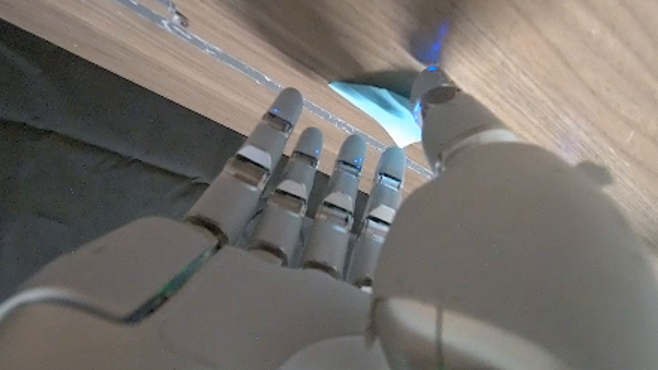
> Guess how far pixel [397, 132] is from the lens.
8.7 inches.
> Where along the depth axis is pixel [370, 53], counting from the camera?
5.8 inches.
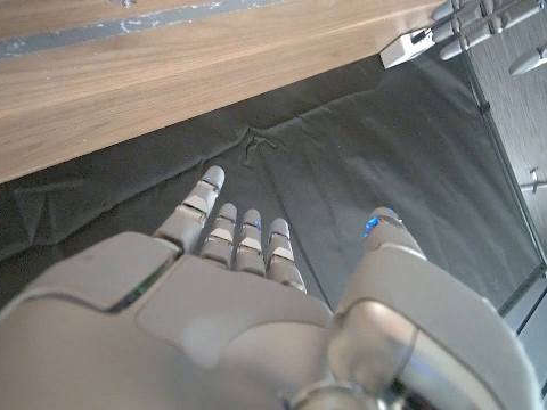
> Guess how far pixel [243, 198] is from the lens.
20.7 inches.
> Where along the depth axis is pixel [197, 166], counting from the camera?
19.5 inches.
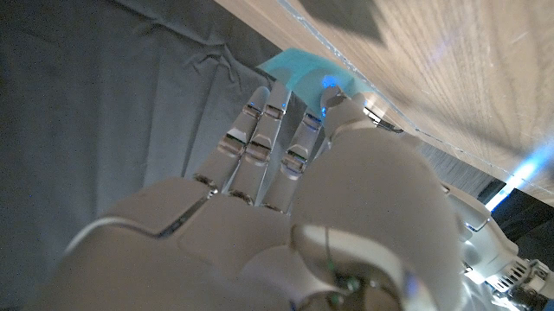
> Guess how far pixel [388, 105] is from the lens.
15.5 inches.
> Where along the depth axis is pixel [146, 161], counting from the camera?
17.9 inches.
